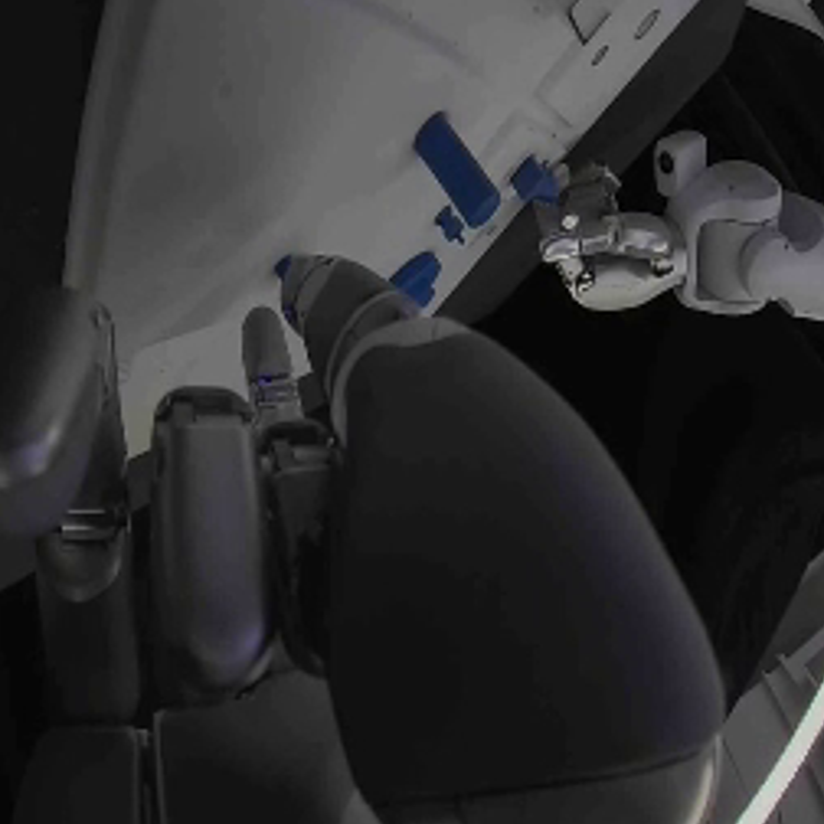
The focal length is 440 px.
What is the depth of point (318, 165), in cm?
13.4
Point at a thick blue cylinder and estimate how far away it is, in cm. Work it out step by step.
Position in the image: (439, 145)
Endpoints: (425, 126), (489, 217)
Apparent span = √((489 − 425)² + (217 − 126)²) = 111 px
True span ≈ 3.7 cm
Depth = focal length × true span / apparent span = 440 × 3.7 / 111 = 14.7 cm
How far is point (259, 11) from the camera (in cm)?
7.8
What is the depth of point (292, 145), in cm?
11.8
